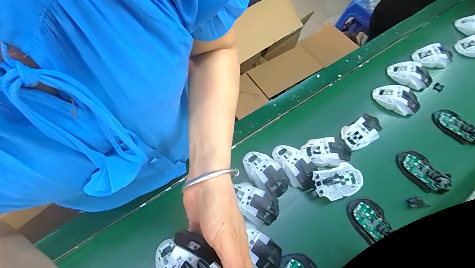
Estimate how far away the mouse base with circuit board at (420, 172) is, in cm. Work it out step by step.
Opposite edges: (397, 154), (448, 190)
Real span ≈ 14.5 cm
Span in the image = √((448 - 397)² + (190 - 154)²) = 62 px
Focal length ≈ 220 px
Distance = focal length · real span / span in the image = 220 · 14.5 / 62 = 51.5 cm
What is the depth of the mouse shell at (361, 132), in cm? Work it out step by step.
Opposite edges: (344, 142), (378, 121)
Real span ≈ 9.9 cm
Span in the image = √((378 - 344)² + (142 - 121)²) = 40 px
Distance = focal length · real span / span in the image = 220 · 9.9 / 40 = 54.5 cm
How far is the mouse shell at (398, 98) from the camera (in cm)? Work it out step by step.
Opposite edges: (374, 89), (419, 108)
Real span ≈ 13.0 cm
Span in the image = √((419 - 374)² + (108 - 89)²) = 49 px
Distance = focal length · real span / span in the image = 220 · 13.0 / 49 = 58.4 cm
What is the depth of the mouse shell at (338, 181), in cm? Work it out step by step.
Opposite edges: (314, 190), (362, 175)
Real span ≈ 10.9 cm
Span in the image = √((362 - 314)² + (190 - 175)²) = 50 px
Distance = focal length · real span / span in the image = 220 · 10.9 / 50 = 48.0 cm
